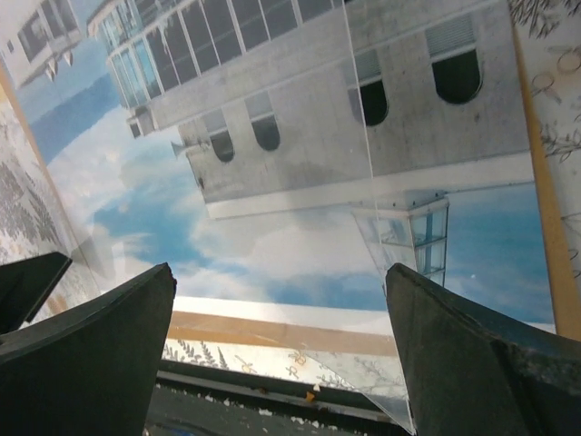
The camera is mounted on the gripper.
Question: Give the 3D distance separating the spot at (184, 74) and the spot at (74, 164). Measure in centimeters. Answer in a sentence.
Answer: I get 17.4 cm.

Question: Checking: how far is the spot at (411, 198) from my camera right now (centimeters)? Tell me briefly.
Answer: Looks like 17.6 cm.

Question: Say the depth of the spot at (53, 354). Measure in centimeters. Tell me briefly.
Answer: Maybe 7.0 cm.

